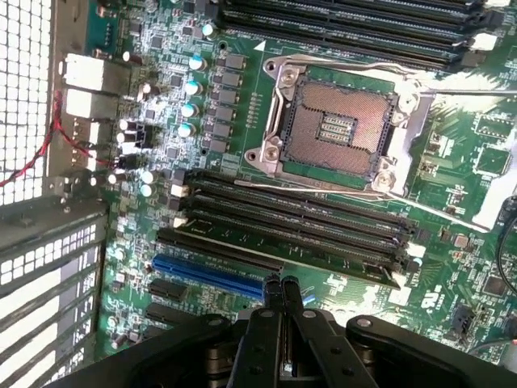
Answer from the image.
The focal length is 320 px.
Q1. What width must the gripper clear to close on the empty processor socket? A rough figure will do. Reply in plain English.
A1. The empty processor socket is roughly 56 millimetres across.

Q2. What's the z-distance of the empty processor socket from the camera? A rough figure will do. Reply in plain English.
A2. The picture puts the empty processor socket at a depth of 193 millimetres.

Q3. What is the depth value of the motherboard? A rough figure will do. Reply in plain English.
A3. The motherboard has a depth from the camera of 195 millimetres.

